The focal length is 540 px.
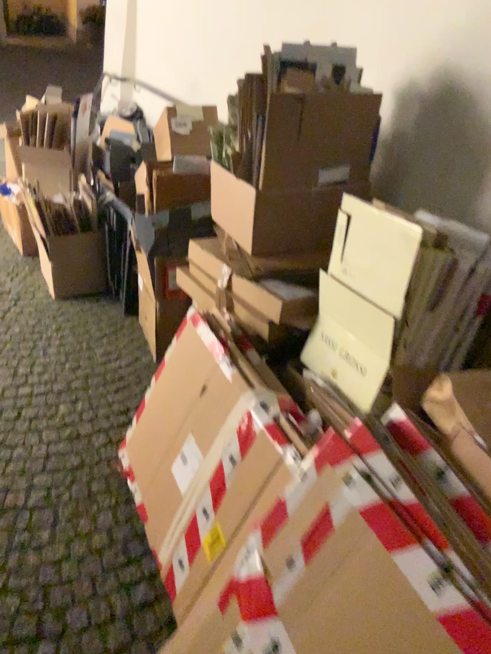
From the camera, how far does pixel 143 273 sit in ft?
7.97

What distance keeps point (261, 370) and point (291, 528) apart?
2.47 feet

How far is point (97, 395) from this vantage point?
7.19 feet

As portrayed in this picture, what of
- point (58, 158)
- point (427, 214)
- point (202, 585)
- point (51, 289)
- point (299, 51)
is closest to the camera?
point (202, 585)

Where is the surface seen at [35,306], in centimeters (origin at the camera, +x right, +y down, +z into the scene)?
(-111, -7, 287)

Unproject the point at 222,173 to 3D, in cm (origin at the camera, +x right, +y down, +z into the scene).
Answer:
(-7, -49, 180)

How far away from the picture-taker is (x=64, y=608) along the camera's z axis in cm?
137

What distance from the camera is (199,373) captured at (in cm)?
152

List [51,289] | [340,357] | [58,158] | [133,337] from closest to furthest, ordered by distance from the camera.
[340,357] → [133,337] → [51,289] → [58,158]

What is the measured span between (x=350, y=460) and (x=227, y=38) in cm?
263

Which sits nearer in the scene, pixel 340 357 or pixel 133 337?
pixel 340 357

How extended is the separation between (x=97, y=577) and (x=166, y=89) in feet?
11.0

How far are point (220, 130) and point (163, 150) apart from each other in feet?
3.14

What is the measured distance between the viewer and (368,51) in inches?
71.2

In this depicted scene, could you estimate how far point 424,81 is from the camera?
1.59 m

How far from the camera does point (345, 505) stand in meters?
0.75

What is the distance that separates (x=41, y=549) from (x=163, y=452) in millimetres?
442

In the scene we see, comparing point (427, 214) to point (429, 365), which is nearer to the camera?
point (429, 365)

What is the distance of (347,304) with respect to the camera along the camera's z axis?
1.38 meters

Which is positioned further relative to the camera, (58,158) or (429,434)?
(58,158)

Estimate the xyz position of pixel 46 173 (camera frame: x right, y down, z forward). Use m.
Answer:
(-1.17, -0.86, 3.15)

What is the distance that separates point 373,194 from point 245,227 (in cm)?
49

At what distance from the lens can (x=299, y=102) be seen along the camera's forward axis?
1427 mm
